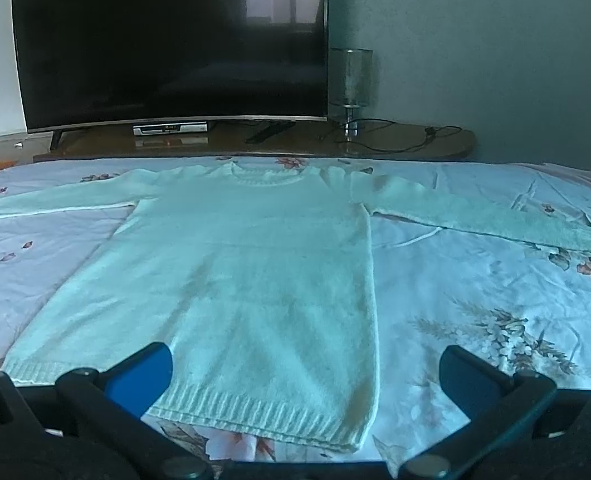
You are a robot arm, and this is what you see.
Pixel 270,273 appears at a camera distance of 46.6 centimeters.
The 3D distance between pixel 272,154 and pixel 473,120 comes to 76.6 centimeters.
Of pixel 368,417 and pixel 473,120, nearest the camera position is pixel 368,417.
